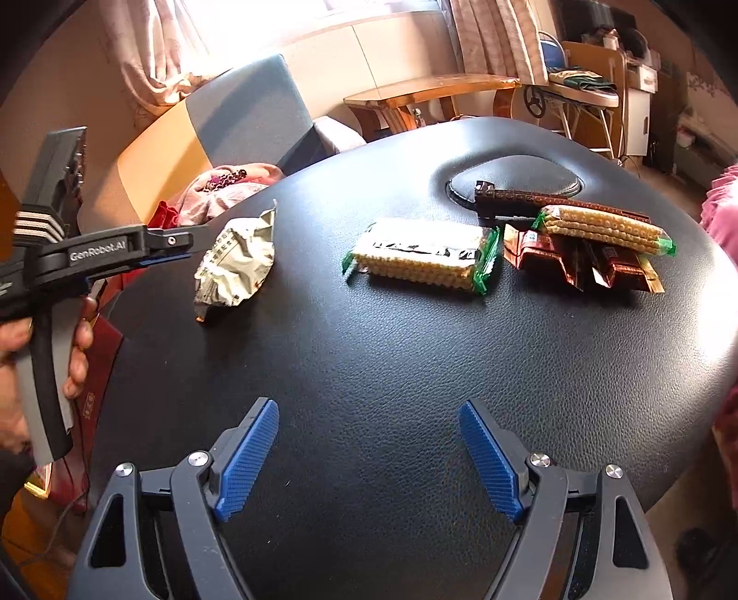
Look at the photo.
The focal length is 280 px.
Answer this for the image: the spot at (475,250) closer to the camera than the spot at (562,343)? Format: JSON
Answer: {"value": false}
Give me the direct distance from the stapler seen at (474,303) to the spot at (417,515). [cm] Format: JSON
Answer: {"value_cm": null}
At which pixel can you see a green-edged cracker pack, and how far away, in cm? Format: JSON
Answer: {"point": [425, 259], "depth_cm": 17.5}
